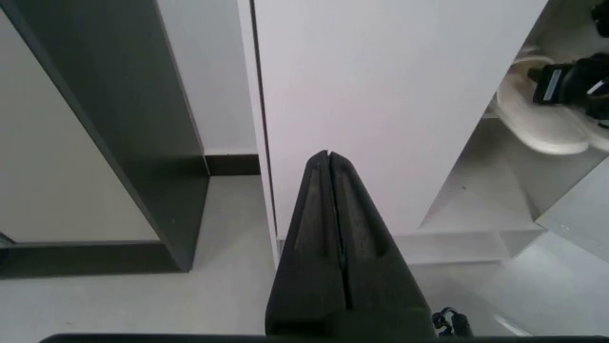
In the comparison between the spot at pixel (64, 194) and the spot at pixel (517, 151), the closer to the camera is the spot at pixel (64, 194).
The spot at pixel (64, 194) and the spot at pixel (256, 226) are 36.3 cm apart.
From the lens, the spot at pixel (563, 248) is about 65.9 cm away.
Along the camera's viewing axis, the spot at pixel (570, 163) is 46.5 cm out.
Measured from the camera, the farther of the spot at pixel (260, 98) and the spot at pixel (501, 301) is the spot at pixel (501, 301).
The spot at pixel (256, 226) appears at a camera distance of 69.6 cm.
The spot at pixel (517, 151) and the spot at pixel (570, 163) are 11.8 cm apart.
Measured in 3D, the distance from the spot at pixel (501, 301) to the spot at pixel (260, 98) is 60.1 cm.
